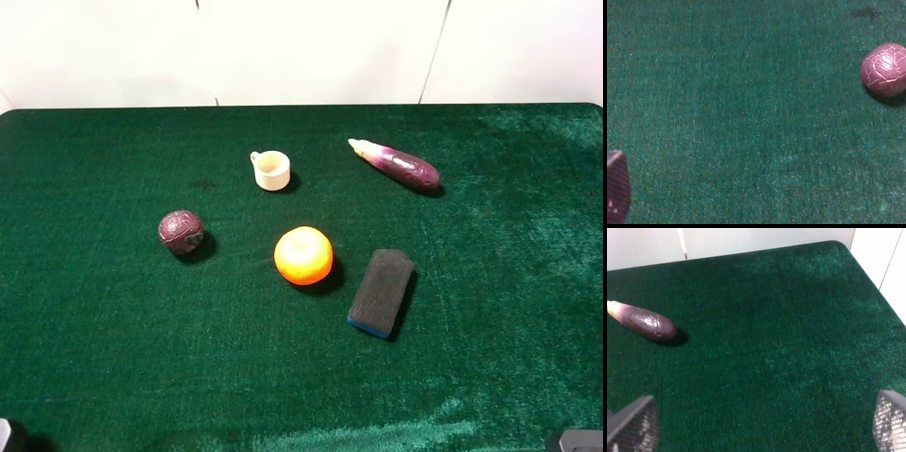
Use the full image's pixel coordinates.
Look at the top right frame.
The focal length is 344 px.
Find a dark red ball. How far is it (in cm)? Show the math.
Pixel: (889, 69)
Opposite edges: (872, 51), (905, 89)
Size in the image = sqrt((905 - 872)^2 + (89 - 51)^2) = 50 px
Real size: about 5.5 cm
Depth = focal length * real size / size in the image = 344 * 5.5 / 50 = 37.8 cm
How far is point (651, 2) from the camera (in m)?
0.495
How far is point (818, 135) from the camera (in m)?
0.387
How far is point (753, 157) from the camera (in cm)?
37.2
